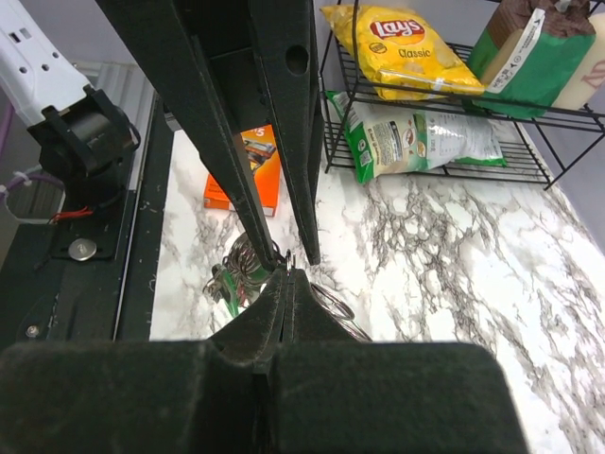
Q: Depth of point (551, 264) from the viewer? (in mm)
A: Maybe 586 mm.
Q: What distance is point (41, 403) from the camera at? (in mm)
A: Its depth is about 30 mm.
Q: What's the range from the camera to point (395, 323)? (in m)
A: Maybe 0.47 m.
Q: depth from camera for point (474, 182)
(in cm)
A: I'd say 66 cm.
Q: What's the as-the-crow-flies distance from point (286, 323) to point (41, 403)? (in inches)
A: It's about 3 in.
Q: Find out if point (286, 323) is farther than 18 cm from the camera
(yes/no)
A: No.
